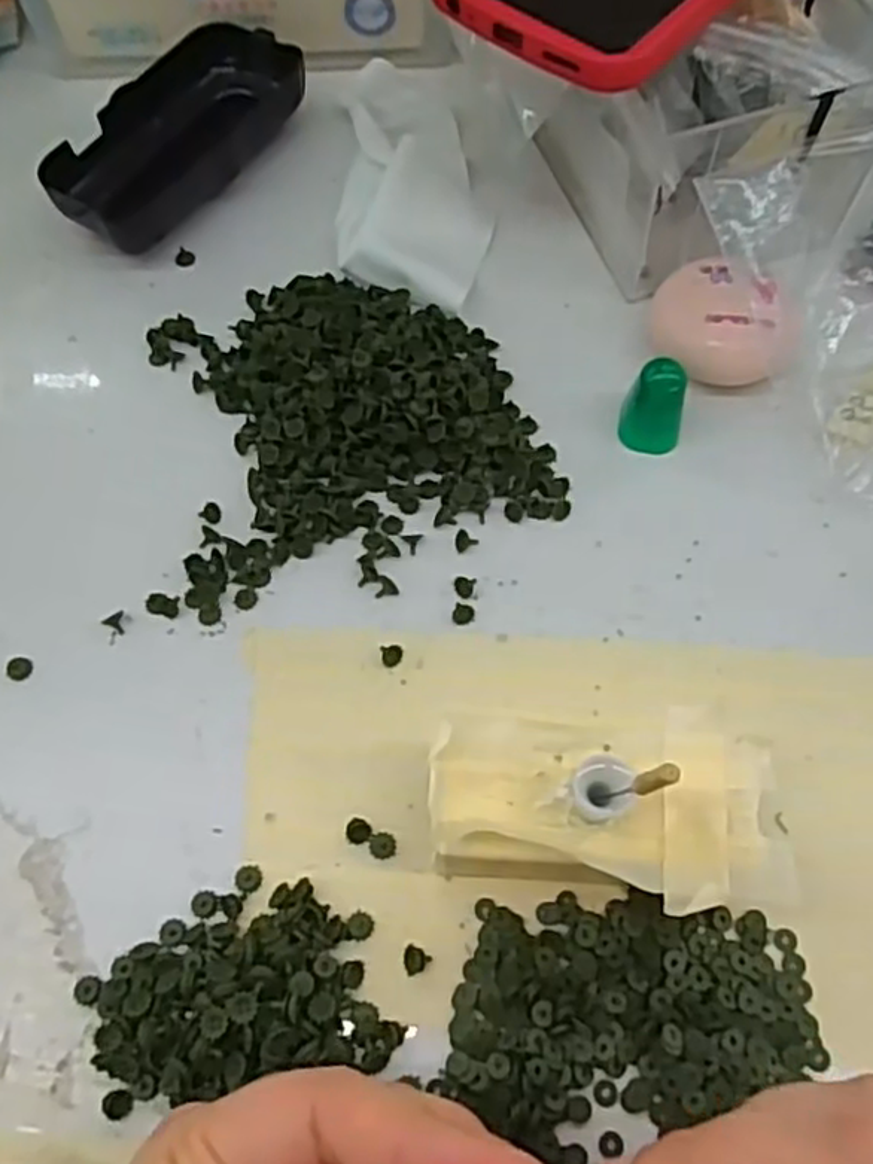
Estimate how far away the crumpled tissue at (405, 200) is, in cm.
35.7
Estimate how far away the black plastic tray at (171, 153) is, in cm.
36.0
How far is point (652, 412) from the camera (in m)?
0.29
